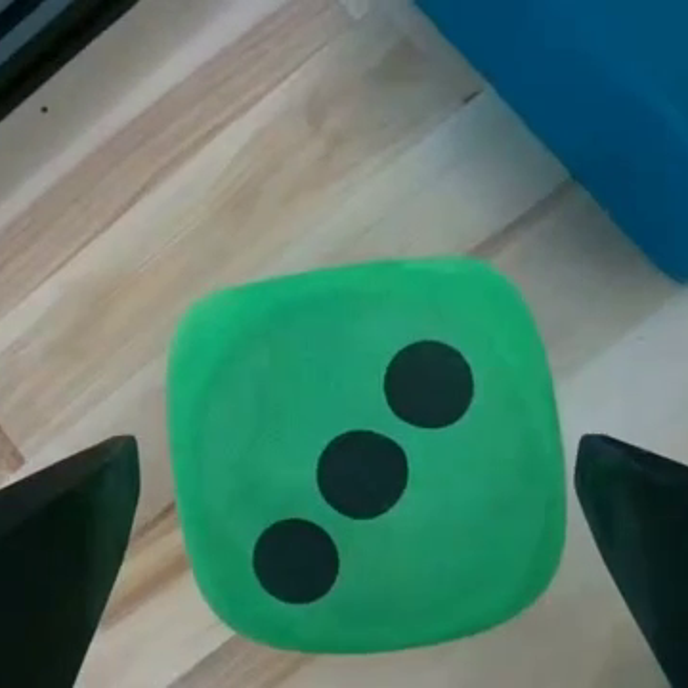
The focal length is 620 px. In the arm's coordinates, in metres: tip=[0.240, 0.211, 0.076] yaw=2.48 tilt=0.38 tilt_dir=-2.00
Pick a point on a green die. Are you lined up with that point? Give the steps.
Green die: at (365, 421)
Spot straight below the gripper: (363, 448)
Error right in the picture ~ 0.001 m
Error up in the picture ~ 0.006 m
Picture right, in the arm's axes = (cos(yaw), sin(yaw)) = (cos(2.48), sin(2.48)) = (-0.789, 0.614)
Picture up, in the arm's axes = (-sin(yaw), cos(yaw)) = (-0.614, -0.789)
Move = error right * picture right + error up * picture up = 0.001 * (-0.789, 0.614) + 0.006 * (-0.614, -0.789) = (-0.004, -0.004) m
New position = tip + move = (0.240, 0.211) + (-0.004, -0.004) = (0.236, 0.207) m
Length of the move = sqrt((-0.004)**2 + (-0.004)**2) = 0.006 m
Lined up (within 0.02 m)? 0.006 < 0.02, so yes
